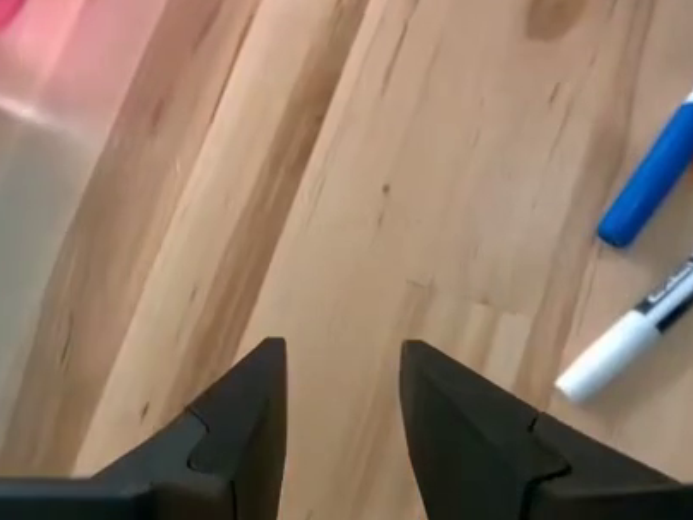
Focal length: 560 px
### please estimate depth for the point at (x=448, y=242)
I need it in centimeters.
18.6 centimeters

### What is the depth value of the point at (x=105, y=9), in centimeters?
24.0 centimeters

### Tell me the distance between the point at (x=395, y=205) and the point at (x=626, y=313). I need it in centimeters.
7.8 centimeters

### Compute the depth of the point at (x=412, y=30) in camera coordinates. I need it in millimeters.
208 millimeters

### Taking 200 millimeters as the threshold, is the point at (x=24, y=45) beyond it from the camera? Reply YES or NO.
YES

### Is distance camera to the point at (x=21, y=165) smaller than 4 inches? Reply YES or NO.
NO

